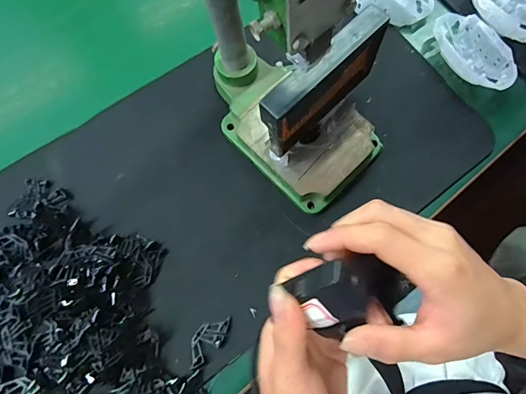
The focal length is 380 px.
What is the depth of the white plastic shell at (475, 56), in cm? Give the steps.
Edge pixels: (441, 15), (508, 88)
True span ≈ 11.7 cm
Span in the image = √((508 - 441)² + (88 - 15)²) = 99 px
Depth = focal length × true span / span in the image = 380 × 11.7 / 99 = 44.9 cm
